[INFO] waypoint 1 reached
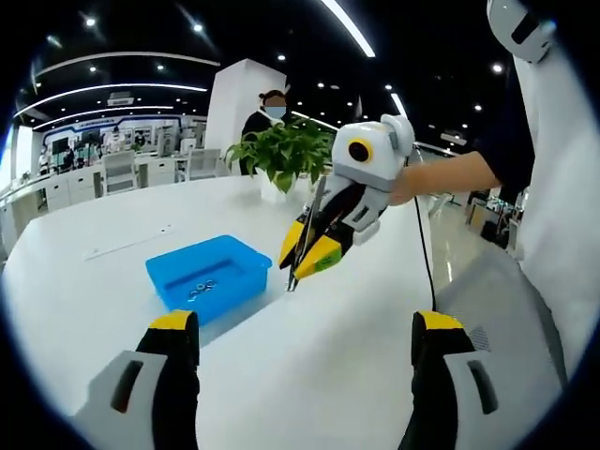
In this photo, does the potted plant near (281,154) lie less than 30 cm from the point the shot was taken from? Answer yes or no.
no
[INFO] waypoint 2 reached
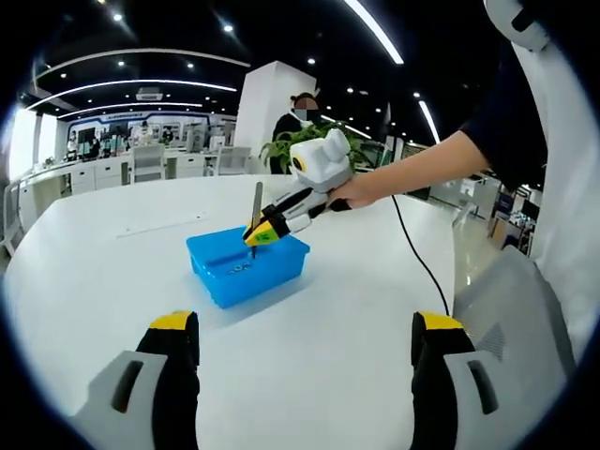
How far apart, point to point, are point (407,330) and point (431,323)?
about 19.4 cm
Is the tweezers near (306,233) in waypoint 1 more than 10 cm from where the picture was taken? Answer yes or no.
yes
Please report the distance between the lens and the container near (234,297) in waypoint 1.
about 24.9 cm
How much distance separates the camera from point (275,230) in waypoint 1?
about 52.8 cm
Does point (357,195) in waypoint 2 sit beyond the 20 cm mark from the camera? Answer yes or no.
yes
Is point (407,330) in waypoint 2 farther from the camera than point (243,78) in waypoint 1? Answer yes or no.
no
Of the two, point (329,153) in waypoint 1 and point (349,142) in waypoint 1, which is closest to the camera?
point (349,142) in waypoint 1
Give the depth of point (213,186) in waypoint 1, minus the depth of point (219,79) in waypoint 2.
-257.7 cm
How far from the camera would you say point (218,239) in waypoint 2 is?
about 31.2 cm
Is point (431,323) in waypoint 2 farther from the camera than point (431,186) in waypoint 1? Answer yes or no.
no
